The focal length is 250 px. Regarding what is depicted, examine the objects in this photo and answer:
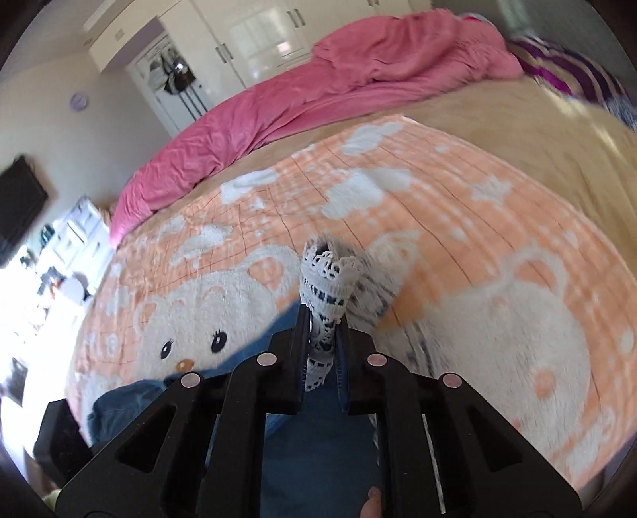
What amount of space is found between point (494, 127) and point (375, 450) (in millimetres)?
520

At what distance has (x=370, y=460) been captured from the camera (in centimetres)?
12.5

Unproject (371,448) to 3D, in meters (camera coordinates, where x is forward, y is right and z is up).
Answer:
(0.132, 0.038, -0.138)

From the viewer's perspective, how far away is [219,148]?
2.328ft

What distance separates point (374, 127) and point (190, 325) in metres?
0.501

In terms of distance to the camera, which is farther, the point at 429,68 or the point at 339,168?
the point at 429,68

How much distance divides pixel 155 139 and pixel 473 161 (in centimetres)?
344.5

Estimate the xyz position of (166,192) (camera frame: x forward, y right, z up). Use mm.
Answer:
(744, -549, 223)

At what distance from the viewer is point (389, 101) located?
0.544 m

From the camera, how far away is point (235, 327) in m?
0.279

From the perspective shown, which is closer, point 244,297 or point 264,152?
point 244,297

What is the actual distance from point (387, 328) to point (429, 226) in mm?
126

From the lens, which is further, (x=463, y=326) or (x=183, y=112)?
(x=183, y=112)

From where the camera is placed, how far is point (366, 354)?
8.5cm

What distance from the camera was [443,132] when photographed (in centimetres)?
36.9

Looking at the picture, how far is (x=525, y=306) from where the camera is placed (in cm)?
15.0

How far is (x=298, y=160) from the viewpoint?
480mm
